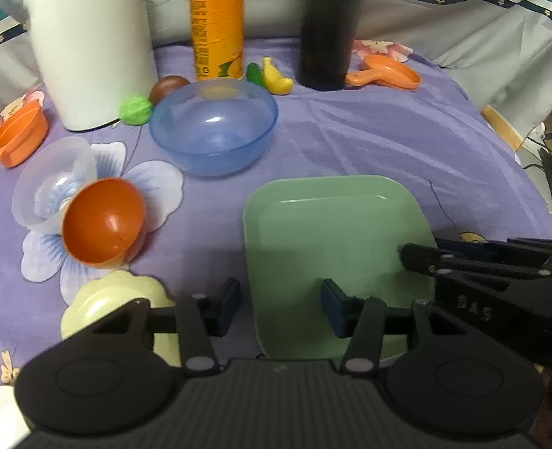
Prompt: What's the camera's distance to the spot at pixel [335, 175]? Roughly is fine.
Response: 23 cm

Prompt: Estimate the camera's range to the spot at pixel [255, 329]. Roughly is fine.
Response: 15 cm

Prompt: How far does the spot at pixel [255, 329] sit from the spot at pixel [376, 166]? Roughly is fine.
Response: 18 cm

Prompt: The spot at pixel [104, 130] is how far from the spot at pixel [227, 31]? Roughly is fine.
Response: 17 cm

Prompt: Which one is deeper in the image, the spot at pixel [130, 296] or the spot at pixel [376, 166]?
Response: The spot at pixel [376, 166]

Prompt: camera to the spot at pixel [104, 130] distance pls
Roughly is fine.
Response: 24 cm

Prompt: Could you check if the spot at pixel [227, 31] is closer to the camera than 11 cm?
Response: No

